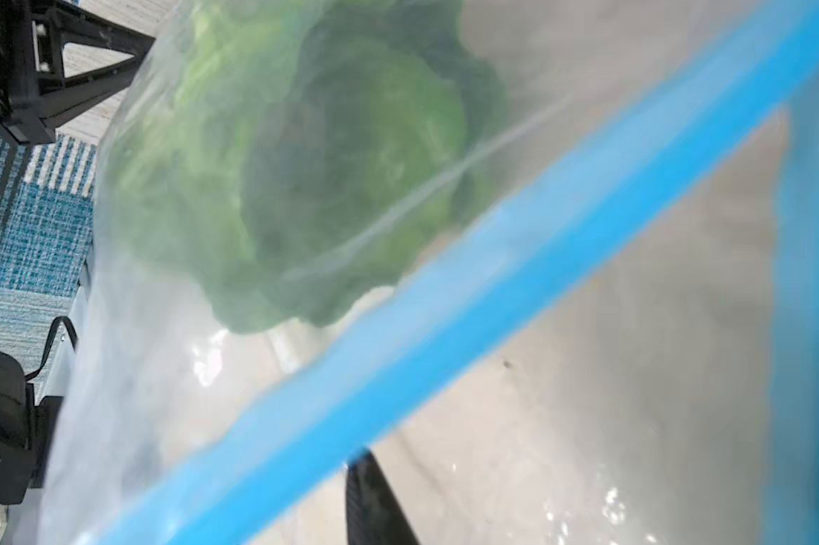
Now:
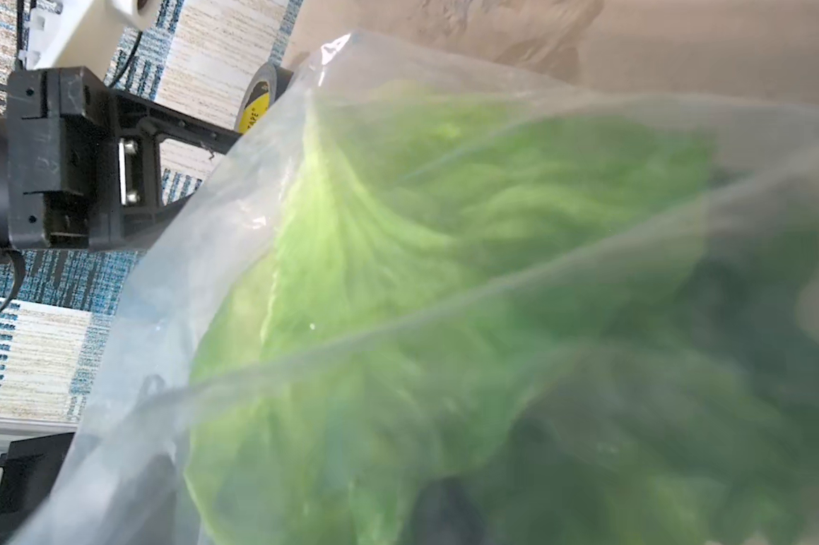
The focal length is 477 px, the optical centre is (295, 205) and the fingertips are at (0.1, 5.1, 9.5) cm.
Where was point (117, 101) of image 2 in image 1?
out of view
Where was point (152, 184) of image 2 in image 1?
[59, 64]
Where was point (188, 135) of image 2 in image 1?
[88, 29]
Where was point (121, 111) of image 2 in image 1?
[32, 3]
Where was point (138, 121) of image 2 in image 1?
[46, 10]
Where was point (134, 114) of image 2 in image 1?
[43, 6]
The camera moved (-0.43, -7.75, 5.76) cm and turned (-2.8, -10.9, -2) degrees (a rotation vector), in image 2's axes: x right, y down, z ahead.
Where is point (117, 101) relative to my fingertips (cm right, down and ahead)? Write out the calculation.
Match in image 1: out of view, so can't triangulate
Depth by eye ~ 21.7 cm
Right of the camera ~ -8.1 cm
Down from the camera ~ -4.4 cm
Offset = (right, down, depth) - fingertips = (-8.1, -4.4, 21.7) - (0.1, 5.1, 9.5) = (-8.2, -9.5, 12.2) cm
Between the fingers? no
